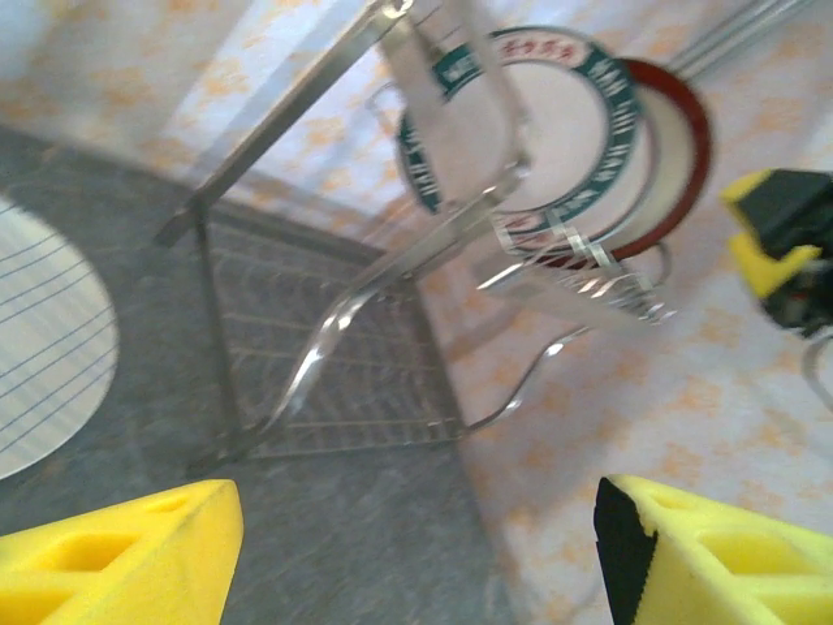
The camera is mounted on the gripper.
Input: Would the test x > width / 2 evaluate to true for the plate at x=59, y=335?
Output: no
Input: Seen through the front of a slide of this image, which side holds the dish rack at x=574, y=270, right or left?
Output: right
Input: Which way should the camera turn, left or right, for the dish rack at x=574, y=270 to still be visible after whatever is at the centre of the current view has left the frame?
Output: right
